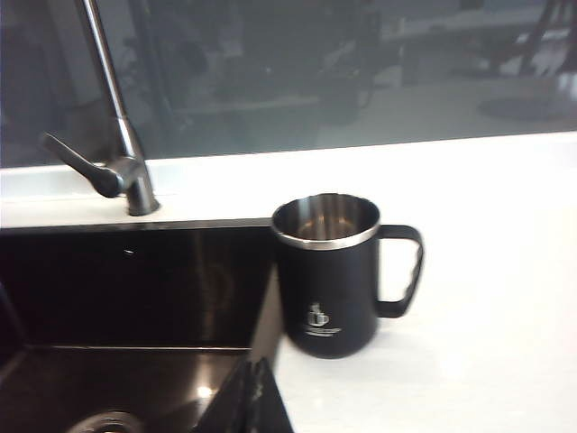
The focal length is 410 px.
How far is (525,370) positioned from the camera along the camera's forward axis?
299mm

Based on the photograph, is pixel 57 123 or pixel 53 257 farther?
pixel 57 123

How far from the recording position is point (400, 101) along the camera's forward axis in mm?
584

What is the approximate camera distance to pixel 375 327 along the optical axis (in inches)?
13.01

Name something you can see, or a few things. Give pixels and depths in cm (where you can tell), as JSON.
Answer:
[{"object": "basin", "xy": [127, 289], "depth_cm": 58.1}, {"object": "mug", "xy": [330, 276], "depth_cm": 28.2}, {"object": "drain", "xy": [106, 422]}]

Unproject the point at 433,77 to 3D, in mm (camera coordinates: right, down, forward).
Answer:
(192, -189, 565)

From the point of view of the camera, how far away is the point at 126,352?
0.62 metres

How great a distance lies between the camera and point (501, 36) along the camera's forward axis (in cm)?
53.3

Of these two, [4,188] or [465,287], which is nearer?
[465,287]

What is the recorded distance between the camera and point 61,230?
1.863 ft

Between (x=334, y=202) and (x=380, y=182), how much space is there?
11.70 inches

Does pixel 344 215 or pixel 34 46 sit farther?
pixel 34 46

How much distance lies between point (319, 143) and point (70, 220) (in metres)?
0.39

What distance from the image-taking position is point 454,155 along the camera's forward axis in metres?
0.59

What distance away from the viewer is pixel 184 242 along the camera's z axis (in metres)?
0.54

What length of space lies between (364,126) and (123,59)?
1.197 feet

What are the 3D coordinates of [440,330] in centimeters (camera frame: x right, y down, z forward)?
(12.2, 9.6, 34.2)

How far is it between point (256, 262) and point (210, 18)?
0.34m
